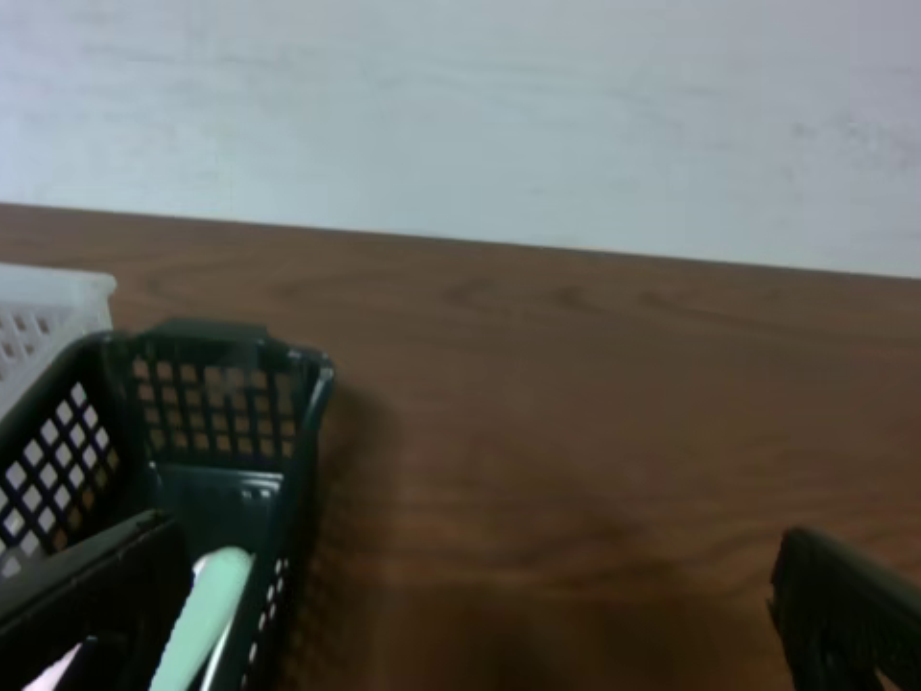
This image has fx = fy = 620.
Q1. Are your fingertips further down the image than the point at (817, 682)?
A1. No

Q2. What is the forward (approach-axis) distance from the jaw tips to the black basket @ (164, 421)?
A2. 21.0 cm

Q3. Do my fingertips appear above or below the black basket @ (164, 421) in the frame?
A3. Below

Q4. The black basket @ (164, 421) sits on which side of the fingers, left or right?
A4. Left

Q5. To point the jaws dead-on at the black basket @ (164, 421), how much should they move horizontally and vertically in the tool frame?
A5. Left 16.8 cm / down 10.4 cm

